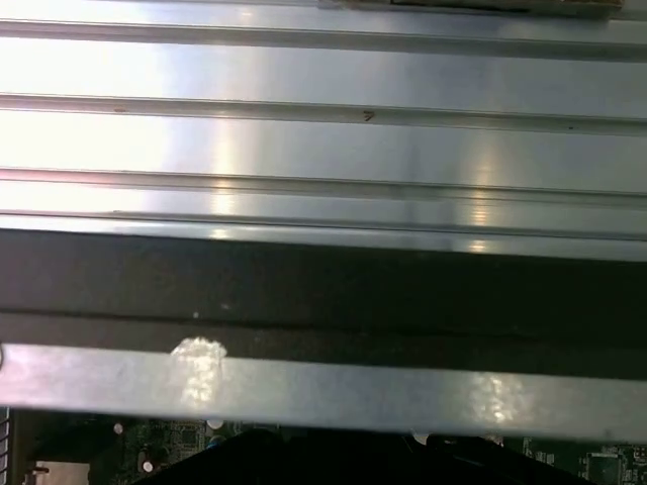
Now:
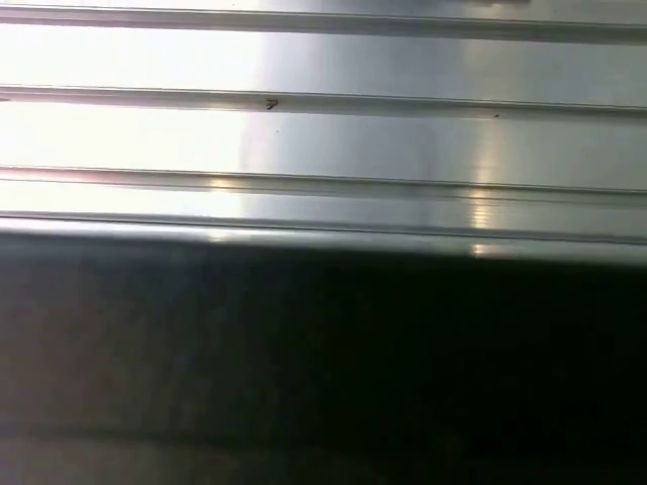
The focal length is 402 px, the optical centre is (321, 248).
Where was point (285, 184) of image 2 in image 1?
[384, 189]
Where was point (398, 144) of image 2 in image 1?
[486, 154]
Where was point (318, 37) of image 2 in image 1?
[415, 56]
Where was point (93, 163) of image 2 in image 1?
[208, 170]
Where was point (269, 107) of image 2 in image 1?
[369, 119]
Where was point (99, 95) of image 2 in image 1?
[213, 107]
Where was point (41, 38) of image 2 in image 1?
[161, 56]
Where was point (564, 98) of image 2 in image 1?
[635, 113]
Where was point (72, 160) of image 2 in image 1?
[188, 167]
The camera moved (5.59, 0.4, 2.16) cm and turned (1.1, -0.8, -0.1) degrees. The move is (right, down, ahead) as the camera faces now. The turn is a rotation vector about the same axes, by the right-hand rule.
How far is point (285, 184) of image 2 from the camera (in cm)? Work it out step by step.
Same point in image 1: (384, 189)
Lens distortion: small
Without the rotation = (384, 189) rotated by (-1.1, 0.8, 0.1) degrees = (390, 197)
Disparity in x = 390 − 285 = 105 px
Pixels from centre = 390 − 321 = 69 px
Depth = (focal length × move right − pixels from centre × move ahead) ÷ disparity = (402 × 5.59 − 69 × 2.16) ÷ 105 = (2247.18 − 149.04) ÷ 105 = 2098.14 ÷ 105 = 20.0 cm
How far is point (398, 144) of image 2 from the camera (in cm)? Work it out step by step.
Same point in image 1: (486, 154)
Lens distortion: small
Without the rotation = (486, 154) rotated by (-1.1, 0.8, 0.1) degrees = (492, 162)
Disparity in x = 492 − 398 = 94 px
Pixels from centre = 492 − 321 = 171 px
Depth = (focal length × move right − pixels from centre × move ahead) ÷ disparity = (402 × 5.59 − 171 × 2.16) ÷ 94 = (2247.18 − 369.36) ÷ 94 = 1877.82 ÷ 94 = 20.0 cm
